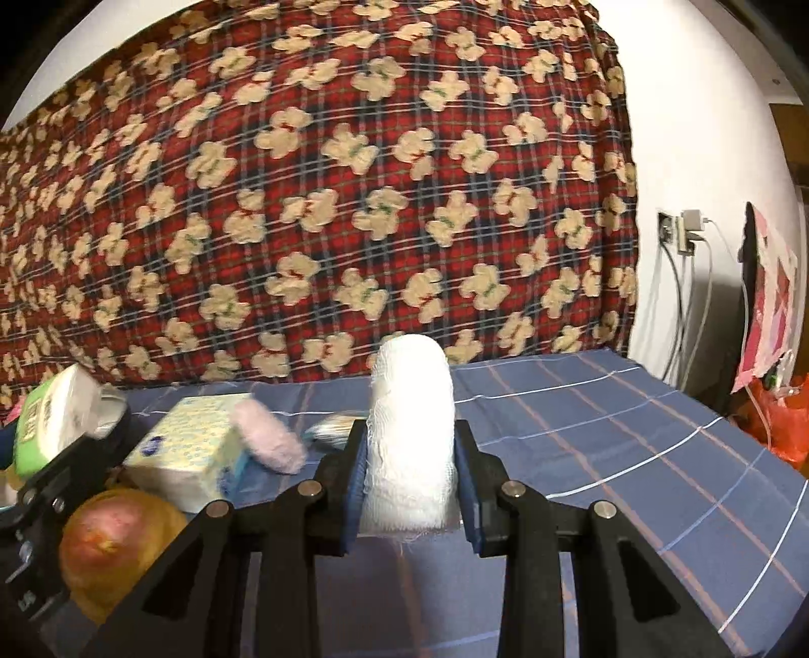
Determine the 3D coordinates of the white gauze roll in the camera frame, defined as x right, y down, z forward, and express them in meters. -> 0.001, 0.042, 0.095
